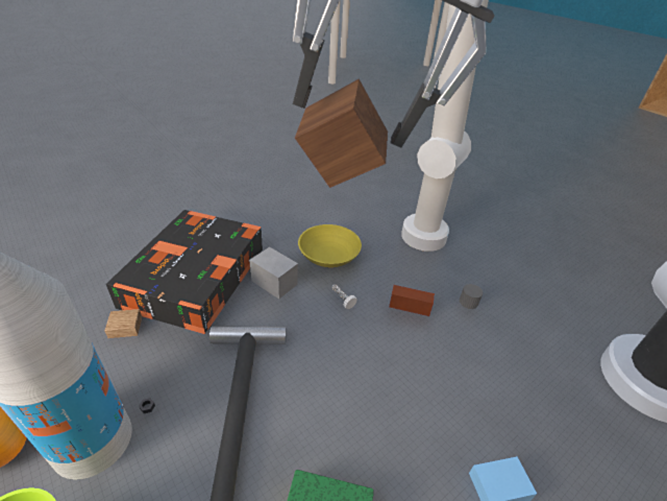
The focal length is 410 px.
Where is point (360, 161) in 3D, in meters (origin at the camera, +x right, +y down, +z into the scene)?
(0.024, -0.080, 0.372)

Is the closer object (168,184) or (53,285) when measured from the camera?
(53,285)

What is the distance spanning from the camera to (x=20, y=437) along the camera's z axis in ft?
1.519

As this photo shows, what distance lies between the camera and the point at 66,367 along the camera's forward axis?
0.373 meters

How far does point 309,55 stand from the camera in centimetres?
33.7

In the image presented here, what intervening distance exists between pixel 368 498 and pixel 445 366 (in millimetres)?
235

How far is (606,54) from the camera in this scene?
7.309ft

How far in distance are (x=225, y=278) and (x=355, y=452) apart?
1.059 feet

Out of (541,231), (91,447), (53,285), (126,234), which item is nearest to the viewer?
(53,285)

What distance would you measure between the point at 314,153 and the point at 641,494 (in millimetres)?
547

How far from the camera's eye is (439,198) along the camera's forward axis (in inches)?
29.97

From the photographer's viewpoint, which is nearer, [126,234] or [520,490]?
[520,490]

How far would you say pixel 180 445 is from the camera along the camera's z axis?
0.501 metres

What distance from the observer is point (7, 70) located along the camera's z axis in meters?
1.495

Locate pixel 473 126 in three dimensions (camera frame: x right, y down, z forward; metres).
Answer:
(0.453, -0.399, 1.335)

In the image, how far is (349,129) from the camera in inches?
13.85

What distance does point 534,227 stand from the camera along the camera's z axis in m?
0.910

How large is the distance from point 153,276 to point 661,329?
724 millimetres

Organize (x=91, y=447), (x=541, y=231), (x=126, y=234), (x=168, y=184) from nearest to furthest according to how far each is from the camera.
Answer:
(x=91, y=447), (x=126, y=234), (x=541, y=231), (x=168, y=184)

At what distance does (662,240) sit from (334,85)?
115.8 centimetres

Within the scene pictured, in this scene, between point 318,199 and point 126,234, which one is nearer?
point 126,234

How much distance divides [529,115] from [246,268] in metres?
1.213

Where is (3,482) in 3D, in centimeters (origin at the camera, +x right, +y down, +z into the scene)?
(-36.6, 25.7, 45.9)
